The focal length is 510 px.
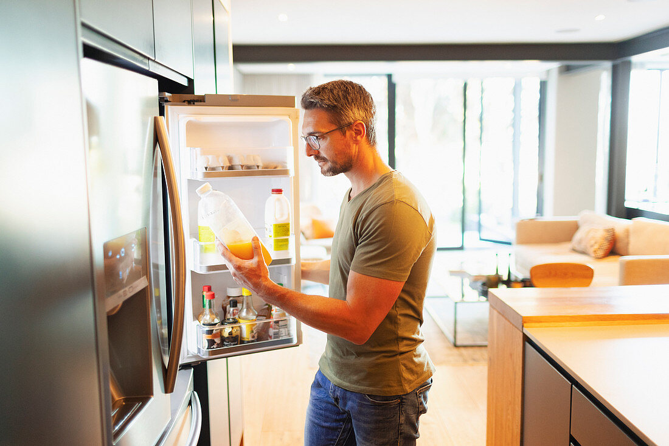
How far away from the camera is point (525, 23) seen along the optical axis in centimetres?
492

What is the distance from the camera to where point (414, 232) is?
131 centimetres

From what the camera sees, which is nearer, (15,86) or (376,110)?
(15,86)

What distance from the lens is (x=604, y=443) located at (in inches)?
49.1

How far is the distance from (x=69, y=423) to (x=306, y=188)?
21.1ft

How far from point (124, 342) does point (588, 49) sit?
20.7 ft

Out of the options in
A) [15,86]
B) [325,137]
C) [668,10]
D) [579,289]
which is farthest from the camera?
[668,10]

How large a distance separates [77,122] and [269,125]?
1060 mm

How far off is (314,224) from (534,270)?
3188mm

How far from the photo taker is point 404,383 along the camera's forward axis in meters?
1.40

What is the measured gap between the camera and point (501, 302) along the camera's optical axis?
197cm

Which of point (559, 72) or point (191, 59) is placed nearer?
point (191, 59)

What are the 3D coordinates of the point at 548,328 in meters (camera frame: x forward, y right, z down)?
(1.74, 0.72, 0.35)

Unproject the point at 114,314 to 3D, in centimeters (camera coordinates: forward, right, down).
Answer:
(102, -44, 18)

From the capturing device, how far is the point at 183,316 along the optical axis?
123cm

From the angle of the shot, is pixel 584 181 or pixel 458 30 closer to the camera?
pixel 458 30

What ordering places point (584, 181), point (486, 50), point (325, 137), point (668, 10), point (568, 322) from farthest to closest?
1. point (584, 181)
2. point (486, 50)
3. point (668, 10)
4. point (568, 322)
5. point (325, 137)

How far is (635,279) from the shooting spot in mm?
3738

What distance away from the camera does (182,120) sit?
1567 mm

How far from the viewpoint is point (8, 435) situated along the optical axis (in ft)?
2.27

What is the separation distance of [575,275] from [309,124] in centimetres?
236

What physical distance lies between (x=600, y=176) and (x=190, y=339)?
6.52m

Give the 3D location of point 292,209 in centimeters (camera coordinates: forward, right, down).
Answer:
(177, -15, -5)
